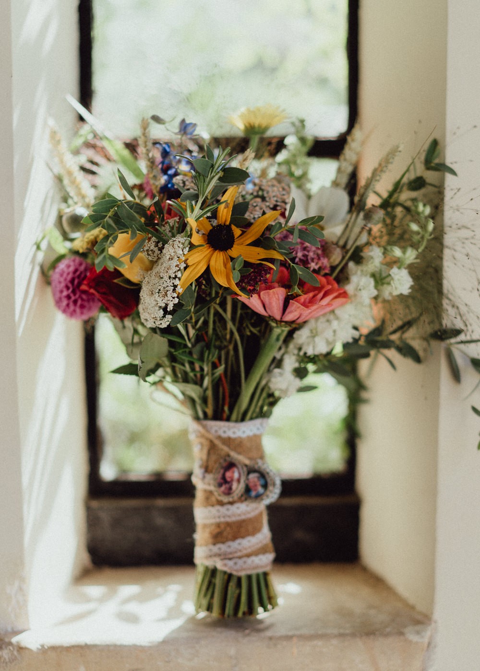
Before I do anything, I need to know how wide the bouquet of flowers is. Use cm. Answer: Approximately 30.3 centimetres.
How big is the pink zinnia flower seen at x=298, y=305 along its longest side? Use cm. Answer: Approximately 8.0 centimetres.
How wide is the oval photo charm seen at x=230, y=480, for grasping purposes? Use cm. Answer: Approximately 2.6 centimetres.
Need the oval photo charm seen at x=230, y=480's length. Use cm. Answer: Approximately 3.6 centimetres.
